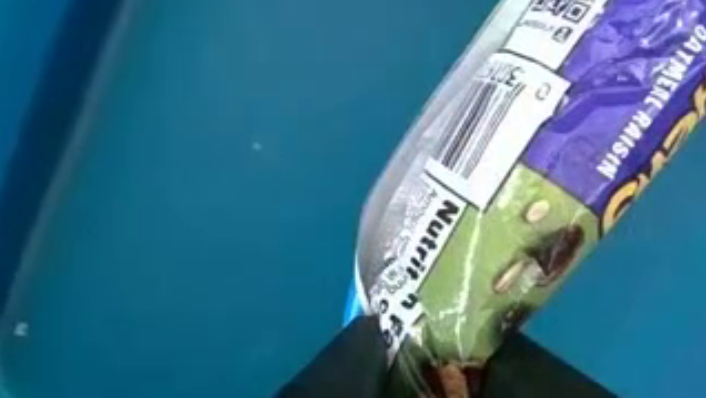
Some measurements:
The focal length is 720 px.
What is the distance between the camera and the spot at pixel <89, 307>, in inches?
about 7.2 in

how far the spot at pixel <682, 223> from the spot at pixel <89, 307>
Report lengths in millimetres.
about 145 mm

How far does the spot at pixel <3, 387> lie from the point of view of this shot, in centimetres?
about 18.9 cm

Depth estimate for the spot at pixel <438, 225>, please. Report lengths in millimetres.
about 89 mm

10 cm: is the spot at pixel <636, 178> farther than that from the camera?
no

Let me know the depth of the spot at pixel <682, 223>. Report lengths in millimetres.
about 159 mm

